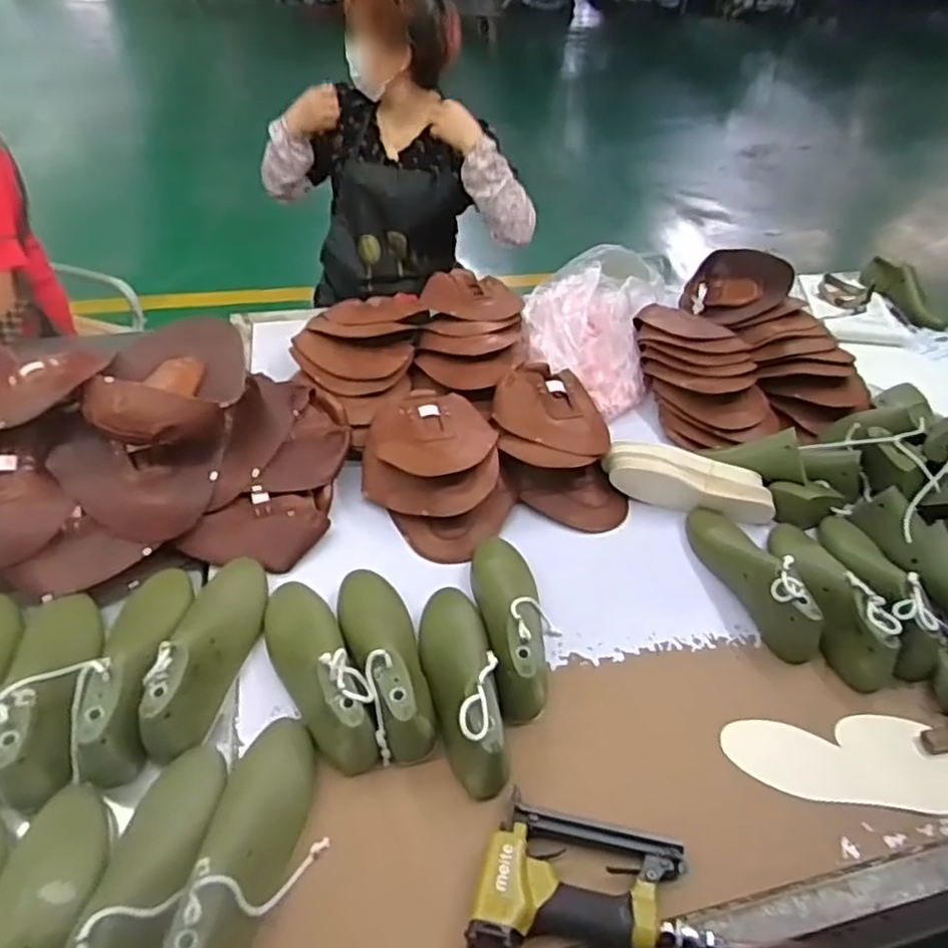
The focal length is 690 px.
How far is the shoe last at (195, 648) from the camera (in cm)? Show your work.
Edge pixels: (251, 561), (148, 756)
True size ≈ 25.7 cm
Apparent size = √((251 − 148)² + (756 − 561)²) = 221 px
Distance from the camera = focal length × true size / apparent size = 690 × 25.7 / 221 = 80.2 cm
